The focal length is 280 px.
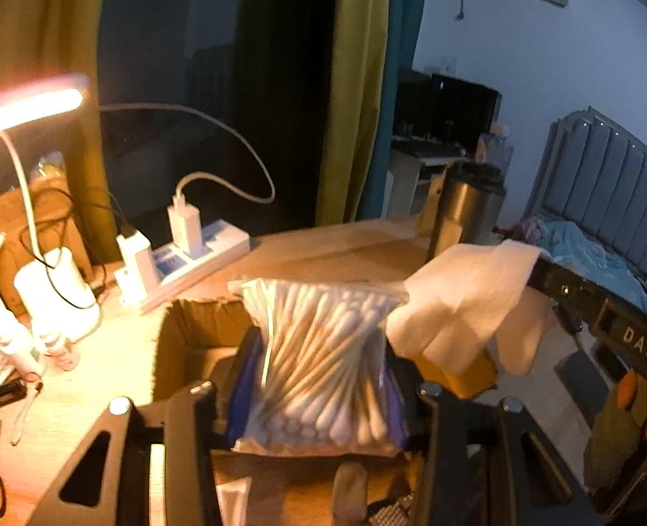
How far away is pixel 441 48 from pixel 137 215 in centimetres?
197.1

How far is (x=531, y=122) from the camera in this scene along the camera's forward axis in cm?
131.4

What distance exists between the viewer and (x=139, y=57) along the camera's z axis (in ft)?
1.244

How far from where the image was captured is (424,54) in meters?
1.421

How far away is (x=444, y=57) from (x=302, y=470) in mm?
2063

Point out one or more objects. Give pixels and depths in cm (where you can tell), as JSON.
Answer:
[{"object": "tissue", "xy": [463, 299], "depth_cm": 15.3}, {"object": "open cardboard box", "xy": [190, 336], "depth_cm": 23.6}, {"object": "lit desk lamp", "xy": [15, 109]}]

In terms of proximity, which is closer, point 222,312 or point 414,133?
point 222,312

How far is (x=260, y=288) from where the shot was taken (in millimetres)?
118

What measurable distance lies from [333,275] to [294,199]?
0.656 m

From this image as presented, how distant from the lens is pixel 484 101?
1.241 meters

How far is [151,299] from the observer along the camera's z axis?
0.279 m

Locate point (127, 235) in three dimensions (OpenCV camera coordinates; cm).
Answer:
(-21.3, -3.1, 25.4)

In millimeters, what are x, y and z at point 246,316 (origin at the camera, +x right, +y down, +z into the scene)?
(-68, 47, 238)

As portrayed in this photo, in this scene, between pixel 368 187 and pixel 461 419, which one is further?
pixel 368 187

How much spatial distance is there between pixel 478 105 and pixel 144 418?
5.972ft

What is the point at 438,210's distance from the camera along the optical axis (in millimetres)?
349

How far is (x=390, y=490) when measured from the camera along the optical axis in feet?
0.544
